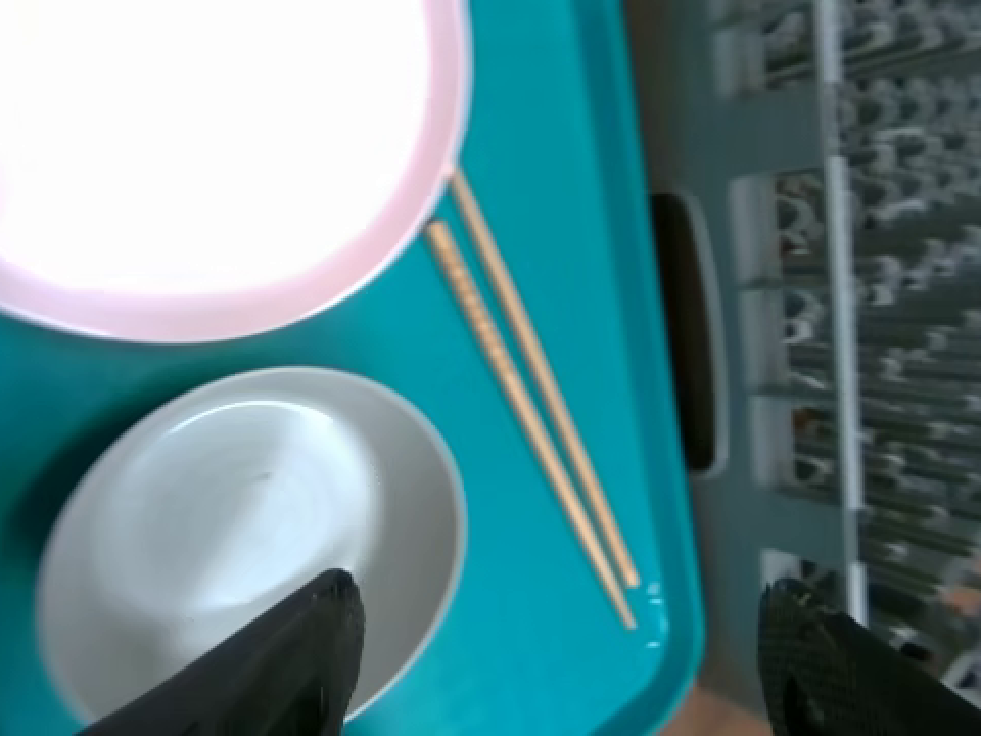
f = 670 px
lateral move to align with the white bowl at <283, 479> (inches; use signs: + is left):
+4
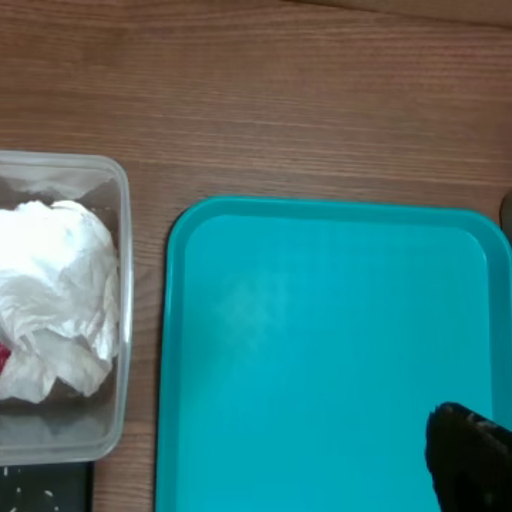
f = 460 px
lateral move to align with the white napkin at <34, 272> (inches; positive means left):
+5
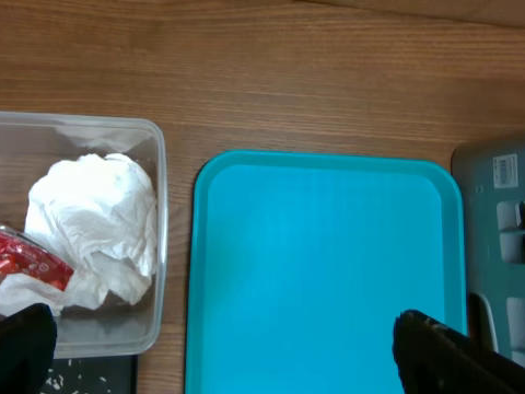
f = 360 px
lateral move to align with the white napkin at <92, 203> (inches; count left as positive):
+5
